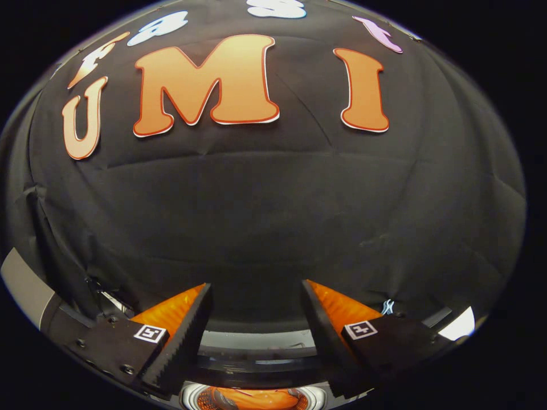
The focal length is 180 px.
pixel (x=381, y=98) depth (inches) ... 14.0
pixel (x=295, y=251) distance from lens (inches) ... 21.4
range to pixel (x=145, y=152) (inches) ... 14.7
